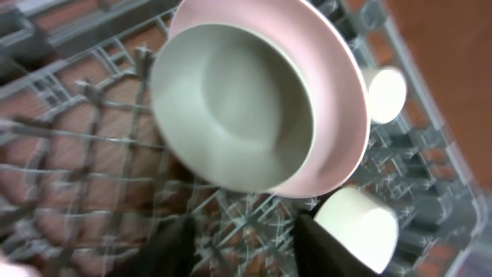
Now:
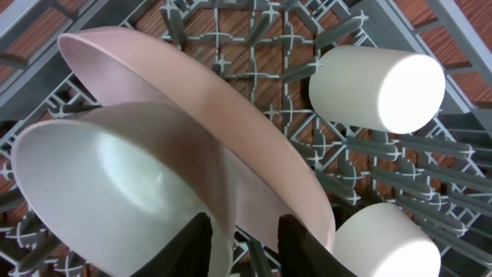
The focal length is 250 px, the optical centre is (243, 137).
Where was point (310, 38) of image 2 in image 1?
hidden
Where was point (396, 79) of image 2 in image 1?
[378, 81]
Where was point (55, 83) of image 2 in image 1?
[106, 37]
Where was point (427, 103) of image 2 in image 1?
[394, 102]
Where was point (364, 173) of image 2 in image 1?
hidden
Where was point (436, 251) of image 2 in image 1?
[393, 221]
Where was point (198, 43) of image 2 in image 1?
hidden
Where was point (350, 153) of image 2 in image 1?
hidden
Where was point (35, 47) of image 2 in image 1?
out of view
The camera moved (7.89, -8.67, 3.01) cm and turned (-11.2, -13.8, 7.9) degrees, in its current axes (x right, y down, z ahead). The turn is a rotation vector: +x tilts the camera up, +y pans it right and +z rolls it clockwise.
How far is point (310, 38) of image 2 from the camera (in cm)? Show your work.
Match in image 1: hidden, so can't triangulate
Estimated depth ≈ 27.6 cm
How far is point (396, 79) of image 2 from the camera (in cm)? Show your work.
Match in image 1: (378, 81)
Lens distortion: small
Without the rotation = (378, 81) rotated by (11.2, 13.8, -7.9) degrees = (470, -19)
Parallax in y = -19 - 79 = -98 px
Pixels from centre = -19 - 137 = -156 px
Depth = (focal length × move down - pixels from centre × move ahead) / parallax = (250 × (-8.67) - (-156) × 3.01) / (-98) = (-2167.5 - (-469.56)) / (-98) = -1697.94 / (-98) = 17.3 cm
